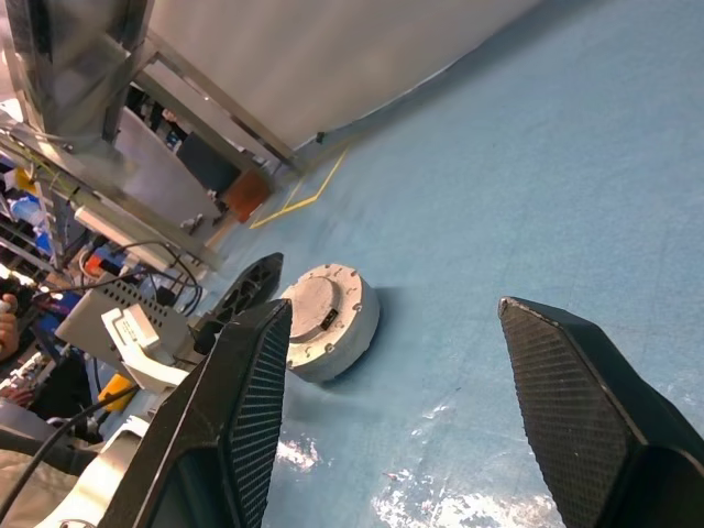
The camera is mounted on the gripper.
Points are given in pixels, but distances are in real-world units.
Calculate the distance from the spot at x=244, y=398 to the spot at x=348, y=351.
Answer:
23.5 cm.
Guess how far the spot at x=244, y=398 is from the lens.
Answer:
6.7 cm.
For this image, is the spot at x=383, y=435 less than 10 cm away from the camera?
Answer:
No.
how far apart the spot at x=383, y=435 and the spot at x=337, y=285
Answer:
11.6 cm.
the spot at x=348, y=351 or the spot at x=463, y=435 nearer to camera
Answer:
The spot at x=463, y=435.
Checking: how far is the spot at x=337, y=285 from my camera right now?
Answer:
32.8 cm.
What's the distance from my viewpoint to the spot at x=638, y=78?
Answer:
27.6 cm.
